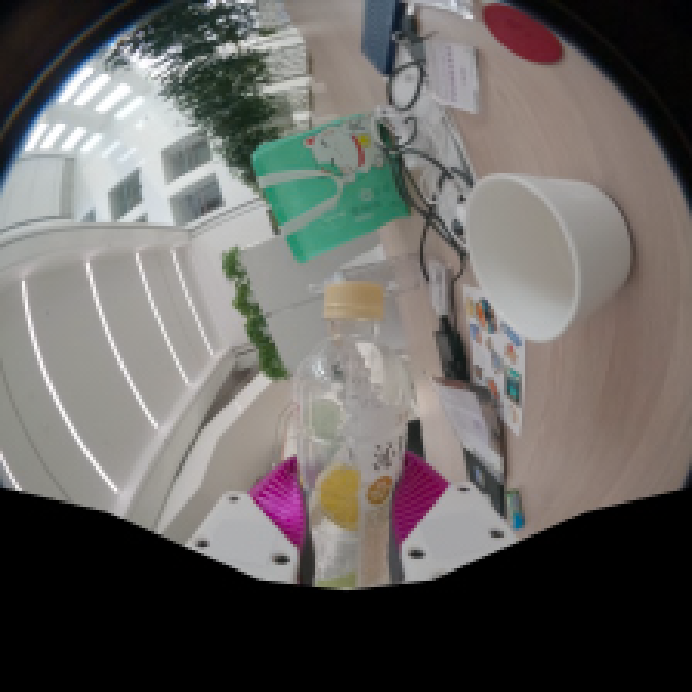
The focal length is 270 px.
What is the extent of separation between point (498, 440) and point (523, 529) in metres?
0.210

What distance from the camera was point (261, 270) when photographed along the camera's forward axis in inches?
108.16

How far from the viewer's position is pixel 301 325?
9.876 ft

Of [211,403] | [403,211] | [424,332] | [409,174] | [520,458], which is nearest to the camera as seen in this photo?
[520,458]

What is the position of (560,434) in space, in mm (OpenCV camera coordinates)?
(254, 106, 228)

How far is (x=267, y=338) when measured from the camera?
3134 mm

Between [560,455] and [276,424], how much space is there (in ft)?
23.467

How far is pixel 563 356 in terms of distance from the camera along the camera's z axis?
208 millimetres

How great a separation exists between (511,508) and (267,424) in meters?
6.858

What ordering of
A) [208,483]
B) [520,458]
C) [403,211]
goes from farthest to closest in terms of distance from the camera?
[208,483]
[403,211]
[520,458]

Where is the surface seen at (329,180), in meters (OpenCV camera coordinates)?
(-0.030, -0.289, 0.414)

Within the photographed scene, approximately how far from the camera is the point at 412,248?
56.1cm

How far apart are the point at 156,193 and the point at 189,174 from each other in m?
1.203

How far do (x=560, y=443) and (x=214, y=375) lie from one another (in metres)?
8.538

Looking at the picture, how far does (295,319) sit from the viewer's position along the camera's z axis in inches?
117.33

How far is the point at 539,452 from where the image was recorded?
28.0 centimetres

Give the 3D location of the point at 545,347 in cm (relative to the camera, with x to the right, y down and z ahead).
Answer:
(22.0, 0.4, 23.8)

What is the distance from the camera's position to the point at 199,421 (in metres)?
6.199

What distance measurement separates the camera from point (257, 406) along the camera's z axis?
6541 mm

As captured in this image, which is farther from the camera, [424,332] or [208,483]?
[208,483]

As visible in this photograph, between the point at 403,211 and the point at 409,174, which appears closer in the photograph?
the point at 409,174

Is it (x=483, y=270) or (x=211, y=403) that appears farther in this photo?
(x=211, y=403)

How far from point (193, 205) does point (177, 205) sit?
57.4cm
